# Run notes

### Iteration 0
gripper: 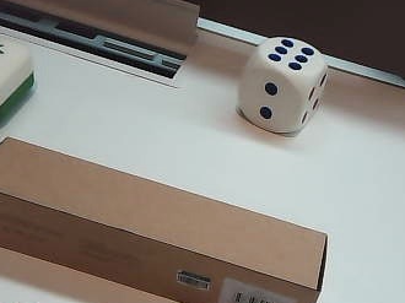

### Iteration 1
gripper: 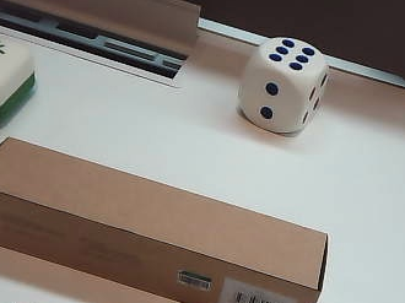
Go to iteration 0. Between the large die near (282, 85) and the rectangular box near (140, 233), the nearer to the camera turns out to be the rectangular box.
